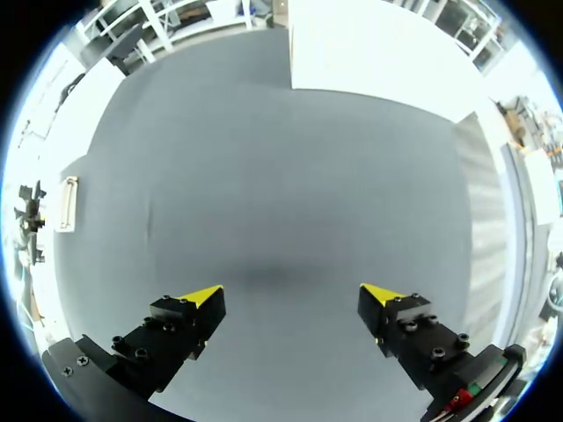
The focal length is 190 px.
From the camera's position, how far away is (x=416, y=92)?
0.221 meters

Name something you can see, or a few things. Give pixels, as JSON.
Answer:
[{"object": "bag", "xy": [67, 202]}]

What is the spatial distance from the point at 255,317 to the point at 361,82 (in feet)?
1.262

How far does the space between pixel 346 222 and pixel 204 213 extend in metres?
0.182

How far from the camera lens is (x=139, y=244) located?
219 mm

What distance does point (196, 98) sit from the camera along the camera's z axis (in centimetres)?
25.8

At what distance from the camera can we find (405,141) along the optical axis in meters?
0.243

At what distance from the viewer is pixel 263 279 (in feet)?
0.704

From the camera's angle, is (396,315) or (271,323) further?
(271,323)

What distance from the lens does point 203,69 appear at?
0.273 metres

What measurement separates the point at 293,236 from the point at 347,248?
68mm

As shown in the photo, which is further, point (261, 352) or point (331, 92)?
point (331, 92)

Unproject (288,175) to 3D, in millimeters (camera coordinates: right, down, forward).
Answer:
(-2, -55, 233)

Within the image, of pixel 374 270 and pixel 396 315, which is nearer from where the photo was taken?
pixel 396 315

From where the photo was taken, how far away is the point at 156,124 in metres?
0.252

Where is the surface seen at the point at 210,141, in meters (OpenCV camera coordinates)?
(-0.119, -0.115, 0.242)

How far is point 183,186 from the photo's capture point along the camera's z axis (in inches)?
9.15

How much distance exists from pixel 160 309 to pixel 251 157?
0.213 metres
